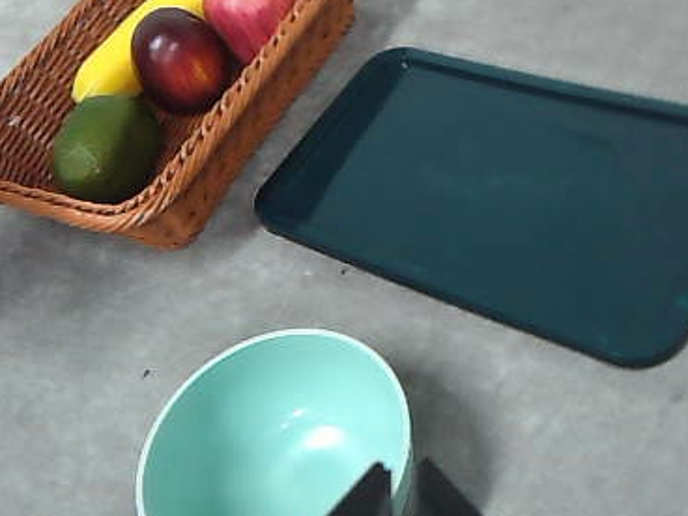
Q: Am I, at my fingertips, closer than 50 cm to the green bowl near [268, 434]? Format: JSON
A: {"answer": true}
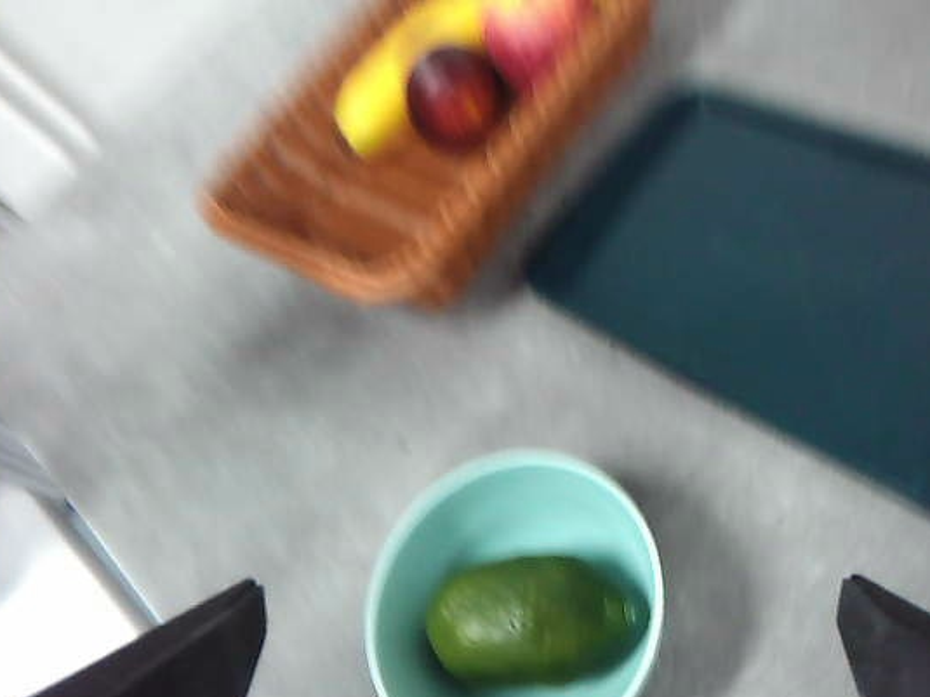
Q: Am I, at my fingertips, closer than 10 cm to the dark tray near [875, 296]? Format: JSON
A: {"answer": false}
